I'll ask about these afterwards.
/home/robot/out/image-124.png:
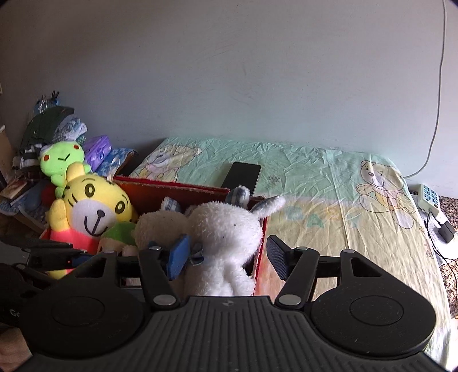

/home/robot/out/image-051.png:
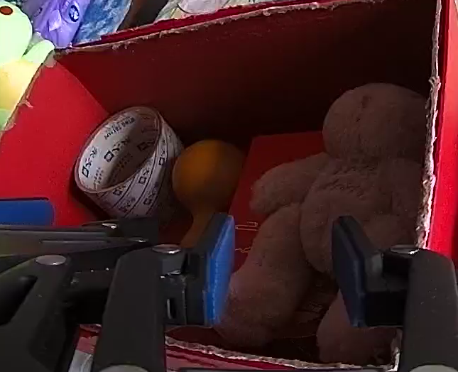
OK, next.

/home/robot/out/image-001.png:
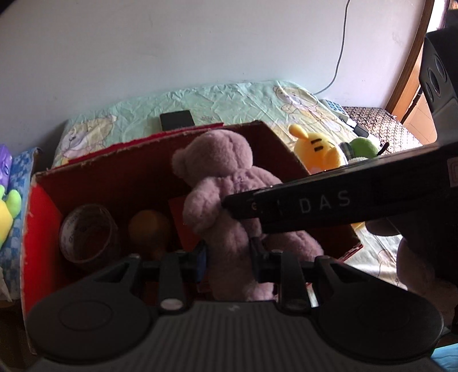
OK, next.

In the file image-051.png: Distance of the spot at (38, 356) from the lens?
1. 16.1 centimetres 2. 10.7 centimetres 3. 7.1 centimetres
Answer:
3
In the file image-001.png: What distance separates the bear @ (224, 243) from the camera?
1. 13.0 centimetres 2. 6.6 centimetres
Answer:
1
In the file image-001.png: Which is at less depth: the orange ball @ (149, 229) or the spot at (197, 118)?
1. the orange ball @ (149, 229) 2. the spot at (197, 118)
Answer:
1
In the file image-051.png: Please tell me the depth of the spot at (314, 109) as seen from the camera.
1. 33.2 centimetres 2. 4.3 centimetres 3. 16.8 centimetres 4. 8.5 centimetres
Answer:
1
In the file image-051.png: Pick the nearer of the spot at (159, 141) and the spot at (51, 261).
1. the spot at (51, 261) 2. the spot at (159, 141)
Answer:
1
